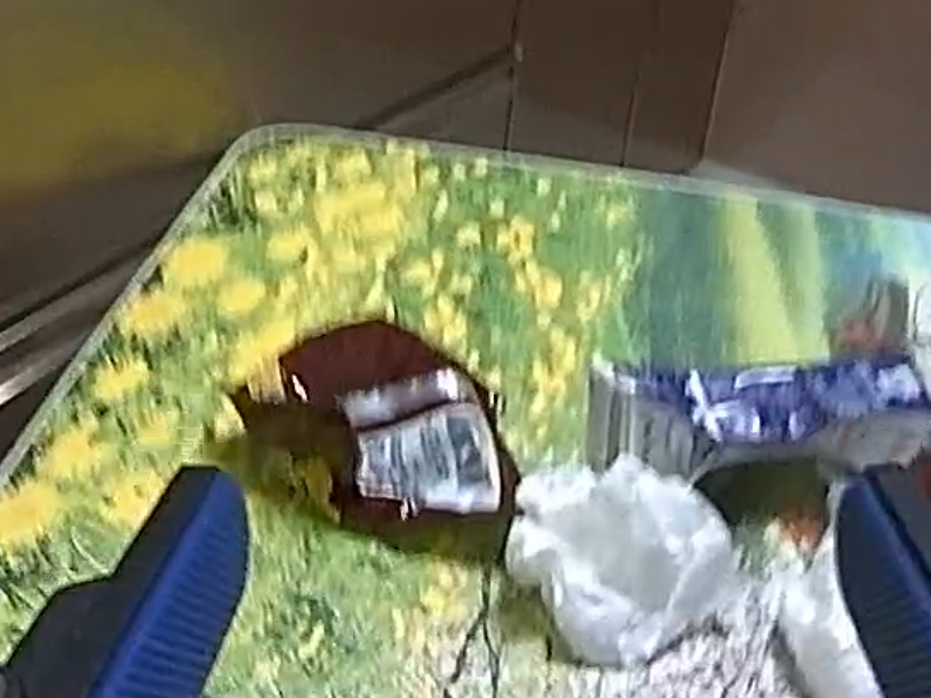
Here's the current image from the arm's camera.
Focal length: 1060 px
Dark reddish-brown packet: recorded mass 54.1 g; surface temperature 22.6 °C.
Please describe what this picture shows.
The picture shows a blue-fingered gripper above a board printed with yellow flowers, on which lie a dark reddish-brown packet with a white label, a blue and silver wrapper, and crumpled white material.
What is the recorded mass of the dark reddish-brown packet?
The recorded mass of the packet is 54.1 g.
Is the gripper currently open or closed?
The gripper is open, with its two blue fingers held apart.
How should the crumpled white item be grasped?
It should be pinched gently between the fingers, as it appears light and easily crushed.
What's the camera's distance to the white crumpled bag located at (628, 561) in millimeters?
312
What's the minimum gripper opening that fits around the white crumpled bag located at (628, 561) in millimeters?
61
